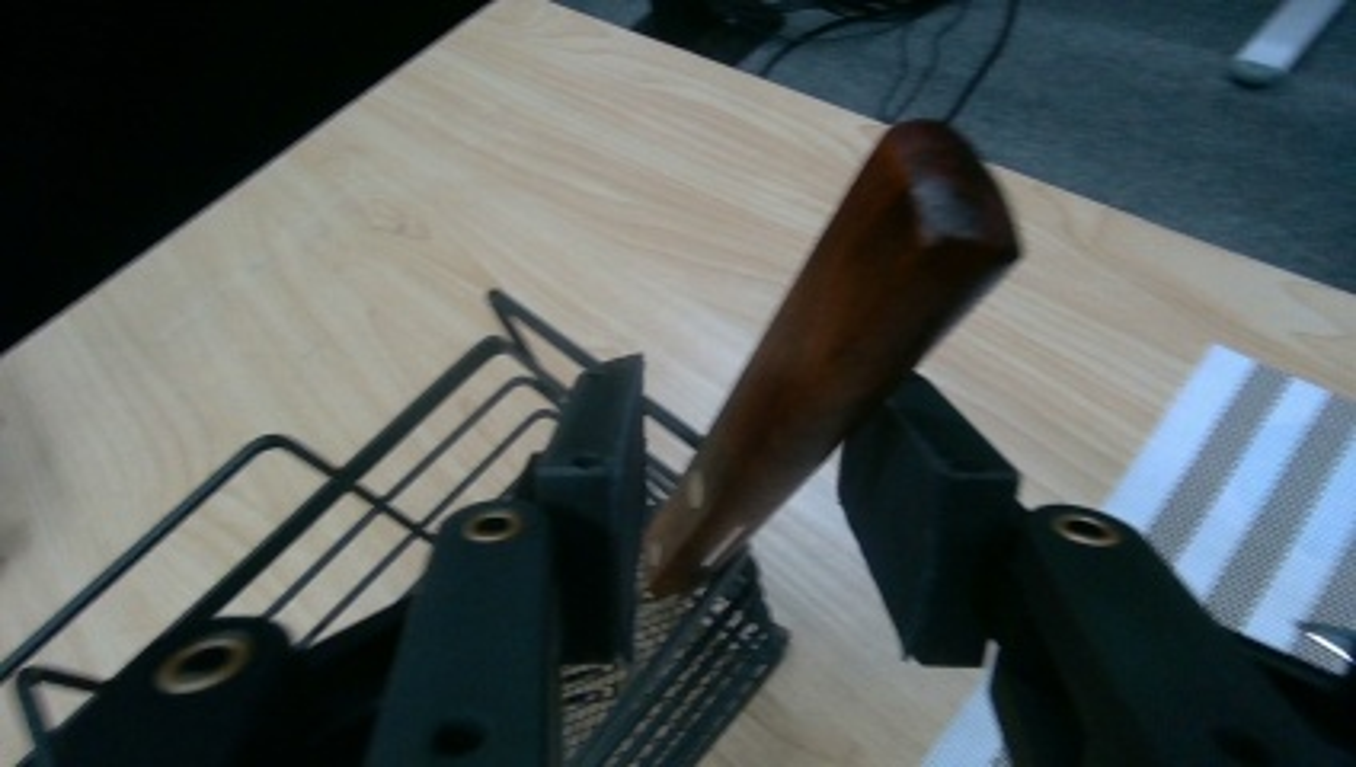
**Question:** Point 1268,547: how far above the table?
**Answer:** ~0 mm.

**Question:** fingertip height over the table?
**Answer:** ~152 mm.

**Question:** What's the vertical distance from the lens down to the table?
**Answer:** ~250 mm.

